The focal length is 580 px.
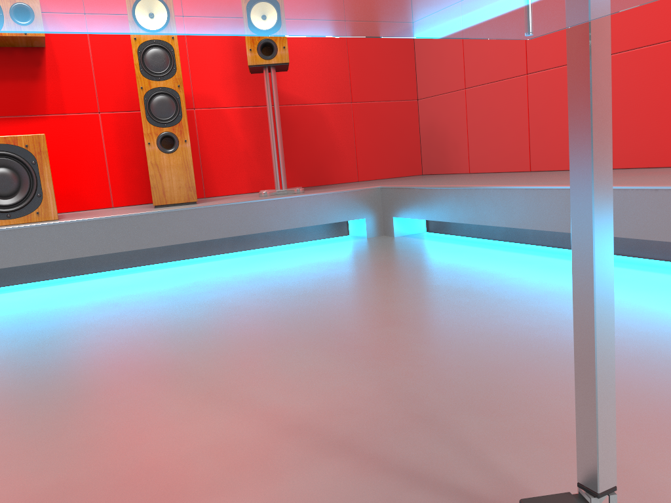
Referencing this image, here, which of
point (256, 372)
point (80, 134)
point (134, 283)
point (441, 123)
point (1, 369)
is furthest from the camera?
point (441, 123)

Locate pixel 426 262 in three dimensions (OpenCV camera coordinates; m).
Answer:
(0.33, 0.04, 2.12)

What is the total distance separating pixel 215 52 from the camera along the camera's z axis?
3.27m

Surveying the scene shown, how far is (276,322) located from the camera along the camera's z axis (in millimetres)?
1490

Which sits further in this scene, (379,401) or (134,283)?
(134,283)

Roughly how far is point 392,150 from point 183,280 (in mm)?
2059

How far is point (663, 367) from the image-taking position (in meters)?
0.99

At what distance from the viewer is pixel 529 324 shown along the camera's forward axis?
4.23 ft

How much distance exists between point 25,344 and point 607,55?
1488mm

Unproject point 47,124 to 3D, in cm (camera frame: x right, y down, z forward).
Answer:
(-146, -64, 295)

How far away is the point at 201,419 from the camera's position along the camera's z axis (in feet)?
3.10

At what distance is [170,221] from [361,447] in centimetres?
188

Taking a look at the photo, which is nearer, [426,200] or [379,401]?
[379,401]

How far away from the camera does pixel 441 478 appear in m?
0.71

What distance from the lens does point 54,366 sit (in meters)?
1.29

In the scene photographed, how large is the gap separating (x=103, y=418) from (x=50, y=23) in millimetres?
834

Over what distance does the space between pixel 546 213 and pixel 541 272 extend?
10.5 inches

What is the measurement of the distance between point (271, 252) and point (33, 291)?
100 cm

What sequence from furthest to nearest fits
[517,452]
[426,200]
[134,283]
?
[426,200] → [134,283] → [517,452]

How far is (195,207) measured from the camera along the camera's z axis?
253 cm

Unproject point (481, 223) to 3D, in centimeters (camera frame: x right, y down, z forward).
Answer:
(57, -11, 227)

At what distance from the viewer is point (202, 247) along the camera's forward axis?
9.06 feet

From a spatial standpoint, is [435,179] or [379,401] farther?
[435,179]
